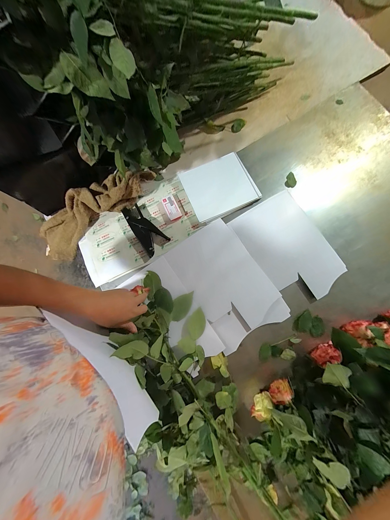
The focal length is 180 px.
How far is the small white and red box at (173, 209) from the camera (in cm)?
51.6
